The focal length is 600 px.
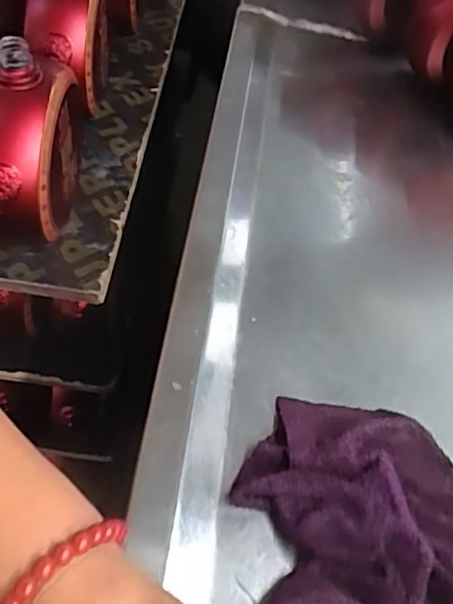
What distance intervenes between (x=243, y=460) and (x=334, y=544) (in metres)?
0.06

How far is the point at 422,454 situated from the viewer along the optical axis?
0.35 m

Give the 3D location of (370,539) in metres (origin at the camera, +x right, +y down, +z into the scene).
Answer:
(0.066, 0.110, 0.303)

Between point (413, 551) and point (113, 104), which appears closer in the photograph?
point (413, 551)

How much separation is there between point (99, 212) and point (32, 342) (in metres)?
0.47

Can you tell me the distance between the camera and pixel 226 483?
327 mm

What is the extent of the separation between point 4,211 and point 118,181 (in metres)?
0.15

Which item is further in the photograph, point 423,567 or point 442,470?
point 442,470

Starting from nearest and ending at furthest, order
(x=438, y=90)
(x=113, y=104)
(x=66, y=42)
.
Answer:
(x=66, y=42), (x=438, y=90), (x=113, y=104)

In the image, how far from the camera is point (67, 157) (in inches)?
17.21

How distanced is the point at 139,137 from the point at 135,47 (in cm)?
16.2

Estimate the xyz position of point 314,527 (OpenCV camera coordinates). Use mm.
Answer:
(41, 107, 307)

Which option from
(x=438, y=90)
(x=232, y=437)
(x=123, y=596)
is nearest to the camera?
(x=123, y=596)

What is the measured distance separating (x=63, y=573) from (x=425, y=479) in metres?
0.20

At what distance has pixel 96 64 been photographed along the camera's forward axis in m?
0.52

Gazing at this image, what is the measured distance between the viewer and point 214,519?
318 mm

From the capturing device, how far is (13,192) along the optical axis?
38.5cm

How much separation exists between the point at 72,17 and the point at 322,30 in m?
0.28

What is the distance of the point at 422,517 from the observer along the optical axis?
328mm

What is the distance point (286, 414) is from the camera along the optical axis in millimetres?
353

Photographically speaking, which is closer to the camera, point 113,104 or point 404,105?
point 404,105

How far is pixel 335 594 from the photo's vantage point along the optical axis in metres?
0.29

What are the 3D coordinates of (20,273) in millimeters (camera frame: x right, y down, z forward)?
(-161, -23, 463)
